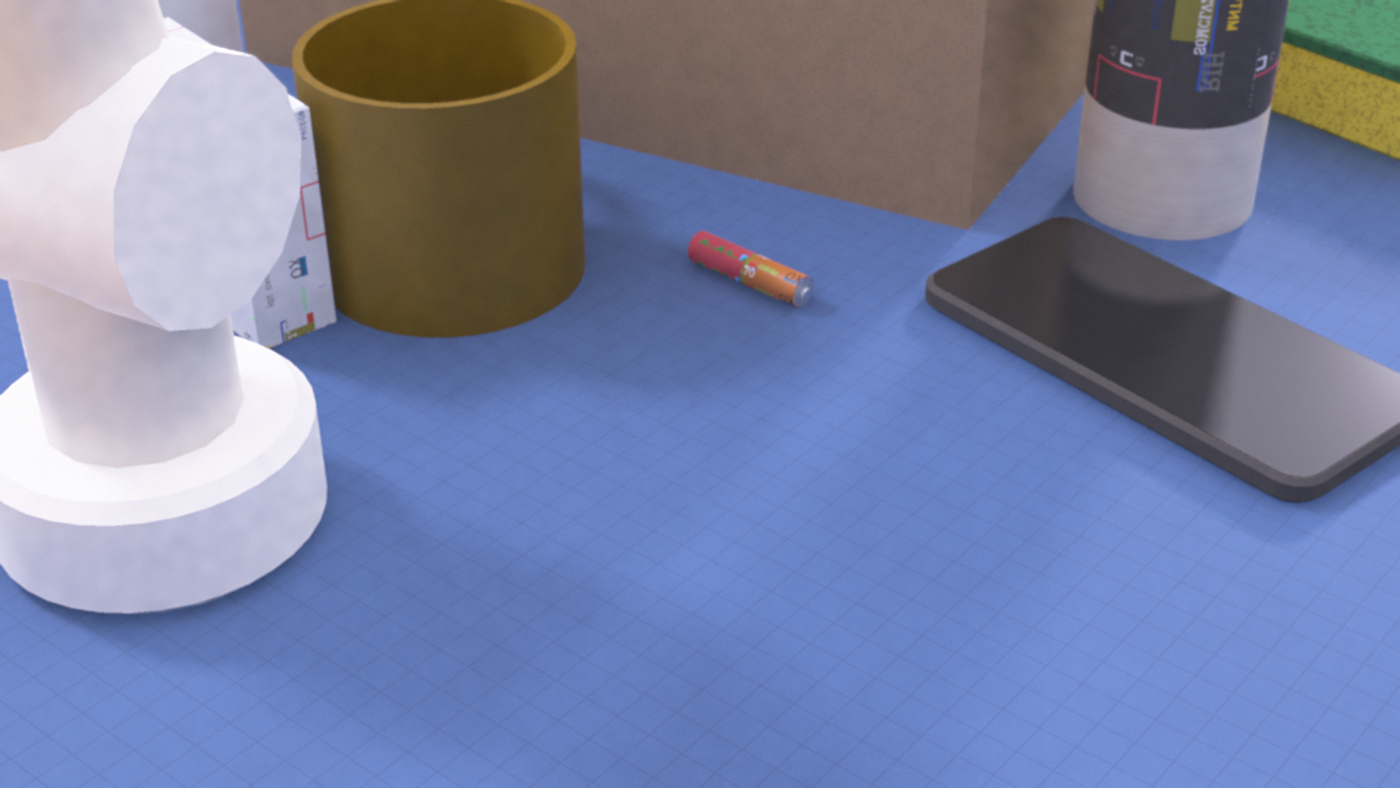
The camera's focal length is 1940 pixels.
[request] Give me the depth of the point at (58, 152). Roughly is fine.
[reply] The camera sees the point at (58, 152) at a depth of 42 cm.
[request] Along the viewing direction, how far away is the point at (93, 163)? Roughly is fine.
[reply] The photo places the point at (93, 163) at a depth of 41 cm.
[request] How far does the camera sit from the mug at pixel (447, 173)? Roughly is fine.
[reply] The z-distance from the camera to the mug at pixel (447, 173) is 56 cm.
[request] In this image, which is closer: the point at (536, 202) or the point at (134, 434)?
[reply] Depth-wise, of the point at (536, 202) and the point at (134, 434), the nearer is the point at (134, 434).
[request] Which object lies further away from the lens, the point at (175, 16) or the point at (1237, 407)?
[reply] When the point at (175, 16) and the point at (1237, 407) are compared by camera distance, the farther is the point at (175, 16).
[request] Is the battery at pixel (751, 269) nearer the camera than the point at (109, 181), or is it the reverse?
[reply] The battery at pixel (751, 269) and the point at (109, 181) differ in depth, and the closer of them is the point at (109, 181).
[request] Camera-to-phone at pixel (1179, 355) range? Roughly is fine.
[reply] The photo places the phone at pixel (1179, 355) at a depth of 56 cm.
